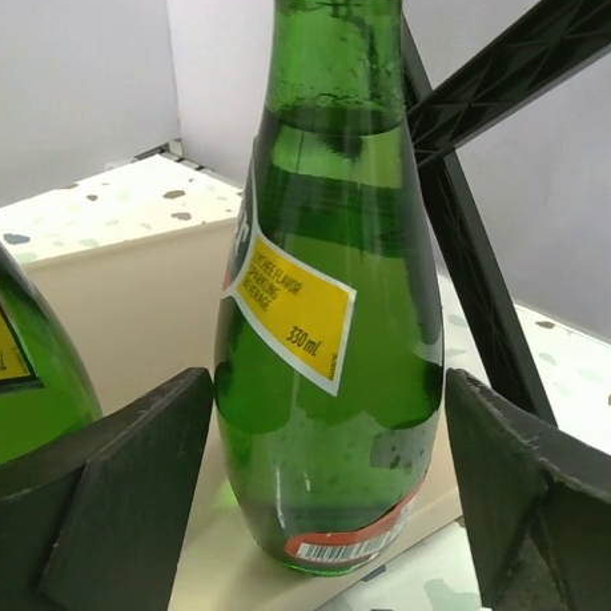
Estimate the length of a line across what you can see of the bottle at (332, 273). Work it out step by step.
Actual size ~ 5.3 cm
Endpoints: (226, 273), (435, 273)
Apparent size = 435 - 226 = 209 px
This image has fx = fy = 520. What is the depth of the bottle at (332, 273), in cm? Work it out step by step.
Distance = focal length * actual size / apparent size = 520 * 5.3 / 209 = 13.2 cm
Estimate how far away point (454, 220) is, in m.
0.255
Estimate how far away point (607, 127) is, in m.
0.326
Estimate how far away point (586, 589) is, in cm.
6.3
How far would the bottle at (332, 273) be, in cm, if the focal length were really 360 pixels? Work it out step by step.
Distance = focal length * actual size / apparent size = 360 * 5.3 / 209 = 9.1 cm
